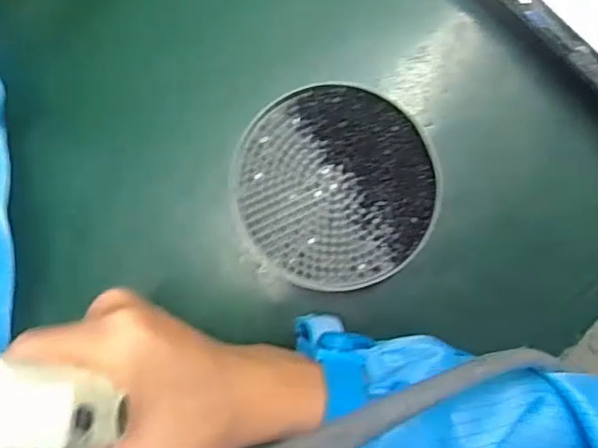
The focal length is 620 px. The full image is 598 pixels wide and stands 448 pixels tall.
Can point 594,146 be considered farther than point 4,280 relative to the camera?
Yes

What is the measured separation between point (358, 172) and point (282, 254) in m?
0.06

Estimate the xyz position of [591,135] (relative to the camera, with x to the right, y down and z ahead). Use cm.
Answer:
(15.8, -4.9, 34.0)

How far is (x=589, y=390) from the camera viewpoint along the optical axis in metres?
0.30

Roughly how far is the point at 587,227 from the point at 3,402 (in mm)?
307

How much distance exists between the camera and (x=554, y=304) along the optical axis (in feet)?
1.16

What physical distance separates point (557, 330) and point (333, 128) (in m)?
0.17

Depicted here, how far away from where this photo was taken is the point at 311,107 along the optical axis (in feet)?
1.15

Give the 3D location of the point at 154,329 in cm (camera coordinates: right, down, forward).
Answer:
(-5.7, 4.2, 24.4)

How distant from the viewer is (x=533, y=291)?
0.36 meters

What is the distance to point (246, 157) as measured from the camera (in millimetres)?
355

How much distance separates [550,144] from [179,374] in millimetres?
238

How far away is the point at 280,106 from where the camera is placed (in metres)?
0.35

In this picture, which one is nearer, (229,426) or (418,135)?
(229,426)

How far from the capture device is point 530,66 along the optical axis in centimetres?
34.5

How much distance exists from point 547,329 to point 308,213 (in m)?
0.15

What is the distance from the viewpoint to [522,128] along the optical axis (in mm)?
355

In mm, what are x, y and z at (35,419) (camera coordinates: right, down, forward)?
(-70, 52, 164)

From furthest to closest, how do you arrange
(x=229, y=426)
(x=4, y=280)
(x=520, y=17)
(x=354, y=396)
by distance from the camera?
(x=520, y=17) → (x=4, y=280) → (x=354, y=396) → (x=229, y=426)

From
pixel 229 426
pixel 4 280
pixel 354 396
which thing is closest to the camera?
pixel 229 426

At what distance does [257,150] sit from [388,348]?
0.435ft

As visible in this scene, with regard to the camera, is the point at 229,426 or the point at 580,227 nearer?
the point at 229,426

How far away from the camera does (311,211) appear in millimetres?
354
